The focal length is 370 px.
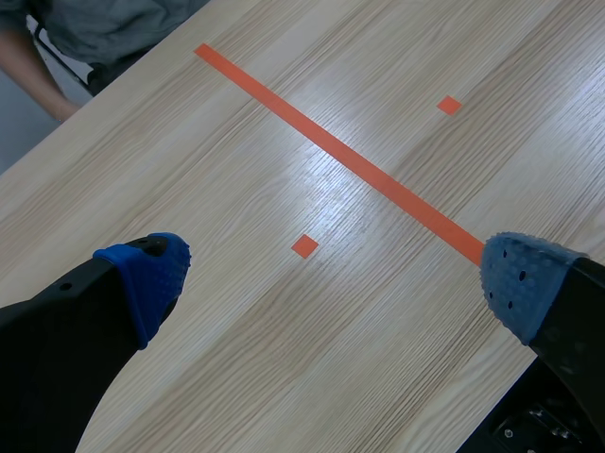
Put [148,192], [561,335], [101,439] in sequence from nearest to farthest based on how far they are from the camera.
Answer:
[561,335] < [101,439] < [148,192]

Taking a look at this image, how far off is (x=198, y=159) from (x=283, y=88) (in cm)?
13.6

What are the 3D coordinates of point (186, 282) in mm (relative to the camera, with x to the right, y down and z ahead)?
(-122, 50, 383)

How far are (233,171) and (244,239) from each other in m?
0.087

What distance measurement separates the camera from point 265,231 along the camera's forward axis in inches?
15.19

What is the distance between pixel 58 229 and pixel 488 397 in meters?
0.491

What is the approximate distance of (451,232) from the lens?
0.344 meters

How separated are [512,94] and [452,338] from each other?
262 millimetres

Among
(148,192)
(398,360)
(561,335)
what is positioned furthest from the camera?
(148,192)

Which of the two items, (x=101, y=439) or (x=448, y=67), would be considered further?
(x=448, y=67)

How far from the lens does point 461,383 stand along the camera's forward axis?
11.68 inches

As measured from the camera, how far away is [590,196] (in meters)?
0.329

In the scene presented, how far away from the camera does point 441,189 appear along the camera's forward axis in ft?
1.186

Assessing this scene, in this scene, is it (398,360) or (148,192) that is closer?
(398,360)

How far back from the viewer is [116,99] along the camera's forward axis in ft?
1.679

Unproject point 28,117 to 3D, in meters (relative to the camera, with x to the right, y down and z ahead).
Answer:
(-0.748, -0.316, 0.994)

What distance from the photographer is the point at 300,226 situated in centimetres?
37.9

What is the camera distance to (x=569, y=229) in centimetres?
32.2

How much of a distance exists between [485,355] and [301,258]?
181 millimetres

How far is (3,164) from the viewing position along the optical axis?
101.2 centimetres

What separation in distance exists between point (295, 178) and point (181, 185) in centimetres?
13.6

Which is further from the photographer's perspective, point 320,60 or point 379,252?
point 320,60

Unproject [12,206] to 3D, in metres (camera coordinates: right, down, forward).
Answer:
(-0.382, -0.037, 0.480)
